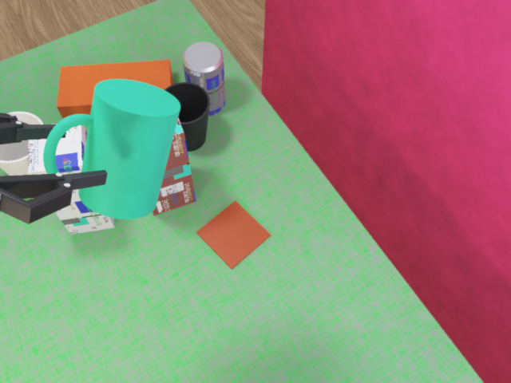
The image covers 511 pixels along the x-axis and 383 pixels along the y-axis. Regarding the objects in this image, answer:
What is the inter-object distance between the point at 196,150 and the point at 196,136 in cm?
4.9

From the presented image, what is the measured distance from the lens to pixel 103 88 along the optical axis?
459 millimetres

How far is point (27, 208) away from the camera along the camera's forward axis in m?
0.366

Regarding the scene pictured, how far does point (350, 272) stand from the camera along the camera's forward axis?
0.804m

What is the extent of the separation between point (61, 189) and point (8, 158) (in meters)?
0.512

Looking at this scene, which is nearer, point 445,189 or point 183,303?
point 183,303

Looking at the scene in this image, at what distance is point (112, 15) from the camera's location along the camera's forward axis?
2046 millimetres

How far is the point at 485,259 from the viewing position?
96.7 cm

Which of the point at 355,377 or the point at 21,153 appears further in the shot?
the point at 21,153

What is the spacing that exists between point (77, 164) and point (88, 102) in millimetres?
260

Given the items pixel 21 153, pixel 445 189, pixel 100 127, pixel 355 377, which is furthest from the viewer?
pixel 445 189

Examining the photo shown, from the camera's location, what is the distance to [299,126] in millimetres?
1437

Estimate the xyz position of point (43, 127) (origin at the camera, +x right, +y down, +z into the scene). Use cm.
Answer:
(-18.7, -5.7, 46.7)

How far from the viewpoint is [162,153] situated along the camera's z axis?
1.548ft

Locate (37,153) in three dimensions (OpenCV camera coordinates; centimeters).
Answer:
(-27.9, -4.8, 67.4)

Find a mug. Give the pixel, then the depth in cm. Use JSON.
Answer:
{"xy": [122, 146], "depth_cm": 44.8}

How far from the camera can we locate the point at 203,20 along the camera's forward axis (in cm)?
105.4

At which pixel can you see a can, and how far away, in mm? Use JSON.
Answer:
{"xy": [206, 72], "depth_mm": 836}

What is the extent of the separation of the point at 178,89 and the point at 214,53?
0.272 feet
